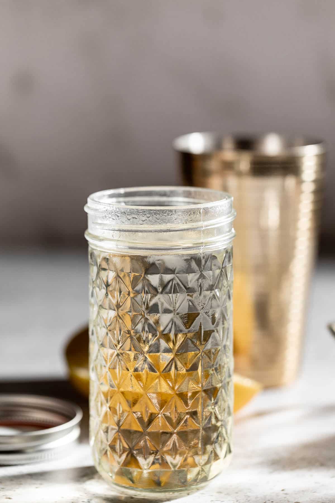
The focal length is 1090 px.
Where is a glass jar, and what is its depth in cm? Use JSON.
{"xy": [160, 335], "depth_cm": 49.8}
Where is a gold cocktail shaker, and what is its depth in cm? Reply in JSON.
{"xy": [265, 237], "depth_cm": 64.3}
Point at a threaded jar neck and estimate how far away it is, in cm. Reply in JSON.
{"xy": [158, 218], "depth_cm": 49.1}
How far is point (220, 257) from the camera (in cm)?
51.4
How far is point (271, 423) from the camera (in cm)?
60.9
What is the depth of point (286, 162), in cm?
63.4
